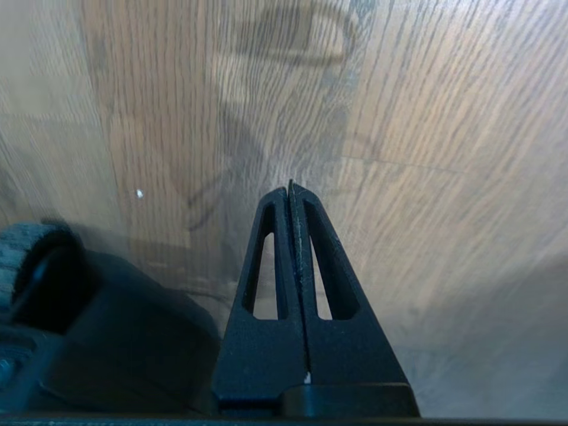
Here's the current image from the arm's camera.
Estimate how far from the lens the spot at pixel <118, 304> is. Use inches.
Roughly 18.4 in.
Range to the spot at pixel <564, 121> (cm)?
Roughly 35.4 cm.
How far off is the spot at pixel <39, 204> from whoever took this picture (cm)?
Roughly 46.9 cm.
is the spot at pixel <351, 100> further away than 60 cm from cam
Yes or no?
No.
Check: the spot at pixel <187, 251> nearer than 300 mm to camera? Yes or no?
No.
